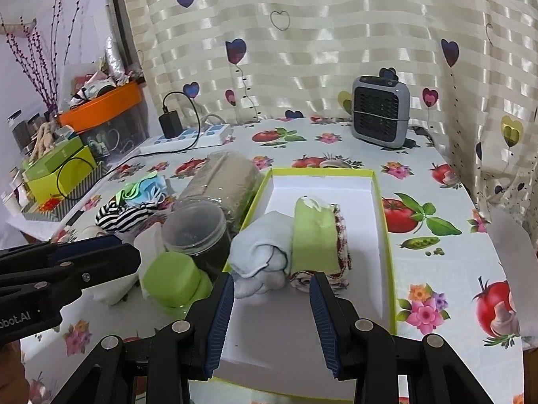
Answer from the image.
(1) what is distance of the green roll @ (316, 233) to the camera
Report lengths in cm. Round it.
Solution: 23 centimeters
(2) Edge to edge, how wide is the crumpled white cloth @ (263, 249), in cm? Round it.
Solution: 6 centimeters
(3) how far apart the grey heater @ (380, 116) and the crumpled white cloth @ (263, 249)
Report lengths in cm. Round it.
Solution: 34 centimeters
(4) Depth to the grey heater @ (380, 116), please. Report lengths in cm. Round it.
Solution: 39 centimeters
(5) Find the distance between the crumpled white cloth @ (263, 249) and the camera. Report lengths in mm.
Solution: 214 millimeters
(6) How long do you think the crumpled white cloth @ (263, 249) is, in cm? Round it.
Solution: 8 centimeters
